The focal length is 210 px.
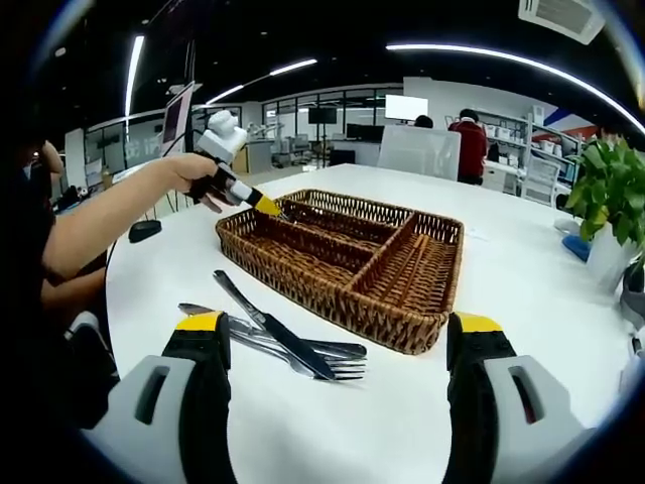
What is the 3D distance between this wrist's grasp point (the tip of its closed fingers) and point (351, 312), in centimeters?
6.8

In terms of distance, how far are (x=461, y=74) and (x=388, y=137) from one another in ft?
11.826

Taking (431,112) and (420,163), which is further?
(431,112)

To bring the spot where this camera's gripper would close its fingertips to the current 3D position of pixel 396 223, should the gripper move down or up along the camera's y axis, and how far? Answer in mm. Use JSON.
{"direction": "up", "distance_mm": 60}

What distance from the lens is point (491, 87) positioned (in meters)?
2.610

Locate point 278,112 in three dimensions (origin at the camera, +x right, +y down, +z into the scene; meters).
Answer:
(-1.406, -2.930, 4.851)

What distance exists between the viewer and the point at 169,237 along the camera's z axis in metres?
0.372

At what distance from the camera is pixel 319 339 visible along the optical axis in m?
0.189

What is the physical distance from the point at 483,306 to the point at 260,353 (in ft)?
0.872

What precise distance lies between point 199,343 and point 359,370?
141mm

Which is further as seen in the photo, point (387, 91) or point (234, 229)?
point (387, 91)

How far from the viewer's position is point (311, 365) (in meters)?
0.155

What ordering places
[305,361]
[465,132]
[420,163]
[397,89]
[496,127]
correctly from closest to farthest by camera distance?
[305,361]
[420,163]
[465,132]
[496,127]
[397,89]

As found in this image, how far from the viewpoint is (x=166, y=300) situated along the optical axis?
21.0cm

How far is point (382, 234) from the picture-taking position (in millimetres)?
332

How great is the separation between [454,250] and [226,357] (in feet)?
1.170

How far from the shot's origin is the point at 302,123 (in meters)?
4.835

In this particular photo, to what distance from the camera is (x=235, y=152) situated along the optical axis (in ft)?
0.969

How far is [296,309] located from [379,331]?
9.8 cm

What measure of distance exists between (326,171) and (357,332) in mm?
840

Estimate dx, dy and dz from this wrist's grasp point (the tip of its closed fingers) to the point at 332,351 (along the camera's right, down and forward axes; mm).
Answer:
(-12, 61, 46)

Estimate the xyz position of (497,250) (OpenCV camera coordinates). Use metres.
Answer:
(0.322, 0.049, 0.327)

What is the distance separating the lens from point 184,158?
0.250 meters

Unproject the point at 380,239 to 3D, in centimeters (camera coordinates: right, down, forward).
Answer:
(7.6, 2.2, 33.8)

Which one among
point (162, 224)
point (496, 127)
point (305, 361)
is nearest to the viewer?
point (305, 361)

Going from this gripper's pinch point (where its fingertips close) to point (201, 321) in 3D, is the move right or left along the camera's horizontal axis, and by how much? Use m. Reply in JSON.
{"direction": "left", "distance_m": 0.079}
